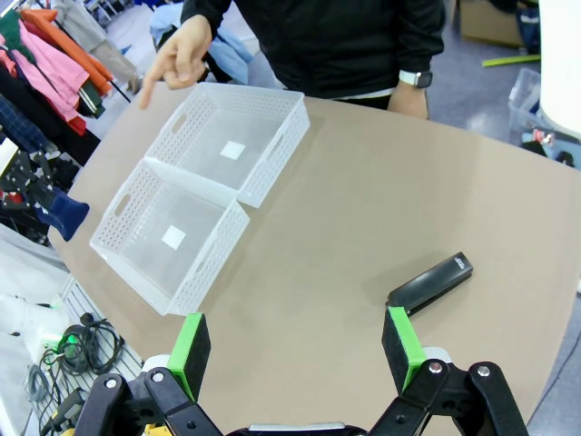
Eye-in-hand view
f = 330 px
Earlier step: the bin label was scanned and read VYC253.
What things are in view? Two white plastic baskets, a black stapler-like object, a table, a person, hanging clothes, cables and a gripper with green-tipped jaws are in view.
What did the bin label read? VYC253
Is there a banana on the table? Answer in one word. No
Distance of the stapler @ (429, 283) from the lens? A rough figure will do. about 36cm
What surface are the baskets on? A tan tabletop
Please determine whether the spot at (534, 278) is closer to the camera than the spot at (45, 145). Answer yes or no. yes
